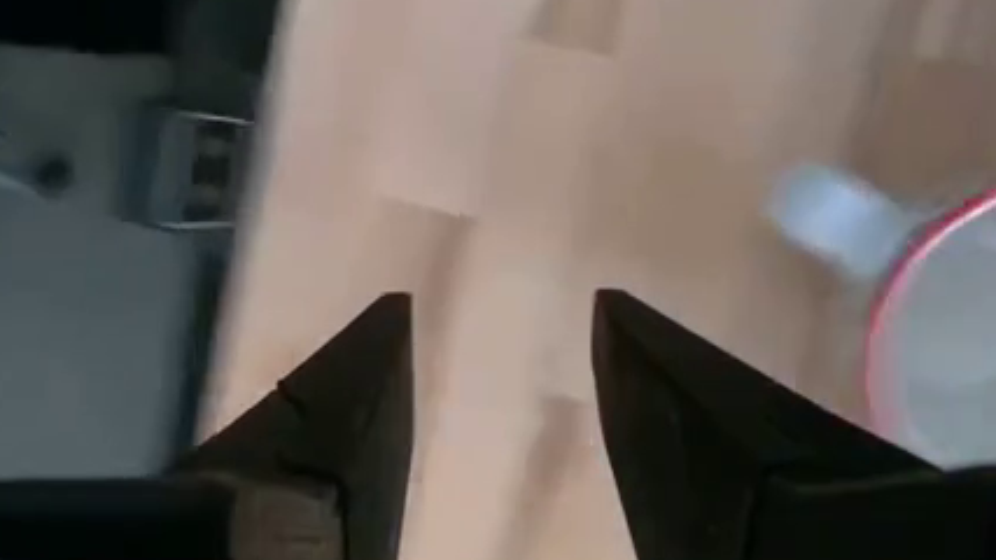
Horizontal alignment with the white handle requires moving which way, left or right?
right

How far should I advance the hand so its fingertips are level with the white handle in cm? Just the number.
6.1

